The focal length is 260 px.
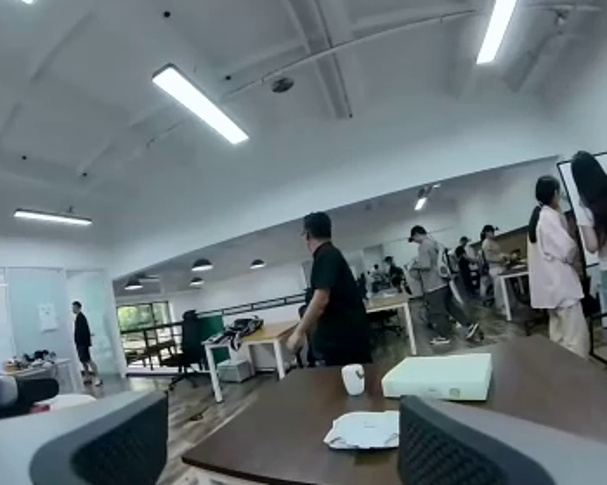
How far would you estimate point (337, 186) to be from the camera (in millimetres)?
3727

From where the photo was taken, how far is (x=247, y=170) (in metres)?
4.18

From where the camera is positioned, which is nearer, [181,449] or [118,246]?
[181,449]

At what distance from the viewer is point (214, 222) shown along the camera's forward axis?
4290 mm

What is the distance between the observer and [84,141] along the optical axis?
299.8 cm

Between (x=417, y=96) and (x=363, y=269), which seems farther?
(x=363, y=269)

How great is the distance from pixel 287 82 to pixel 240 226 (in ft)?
8.03

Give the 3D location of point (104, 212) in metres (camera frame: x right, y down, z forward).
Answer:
(-4.482, -0.793, 5.060)

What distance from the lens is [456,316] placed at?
403.4 cm

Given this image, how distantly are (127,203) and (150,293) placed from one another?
212.7cm

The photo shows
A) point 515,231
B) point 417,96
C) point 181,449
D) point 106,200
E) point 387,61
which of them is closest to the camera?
point 181,449

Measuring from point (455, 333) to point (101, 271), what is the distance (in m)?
7.00

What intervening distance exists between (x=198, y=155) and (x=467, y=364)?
464.2 cm

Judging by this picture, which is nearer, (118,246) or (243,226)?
(243,226)

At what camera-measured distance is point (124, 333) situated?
4.74m

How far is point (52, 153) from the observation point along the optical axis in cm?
289.1

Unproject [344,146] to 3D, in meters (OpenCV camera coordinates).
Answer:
(0.597, -1.402, 3.752)

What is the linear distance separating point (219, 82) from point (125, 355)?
18.148 feet

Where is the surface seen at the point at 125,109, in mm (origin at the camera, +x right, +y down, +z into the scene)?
(-2254, -1787, 2834)

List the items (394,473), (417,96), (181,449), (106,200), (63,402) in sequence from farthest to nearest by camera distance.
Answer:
1. (106,200)
2. (417,96)
3. (181,449)
4. (63,402)
5. (394,473)

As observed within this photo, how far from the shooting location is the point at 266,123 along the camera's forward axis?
3.84m

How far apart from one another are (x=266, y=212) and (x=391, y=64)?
2644 millimetres

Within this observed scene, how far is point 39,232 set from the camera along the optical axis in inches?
145.94
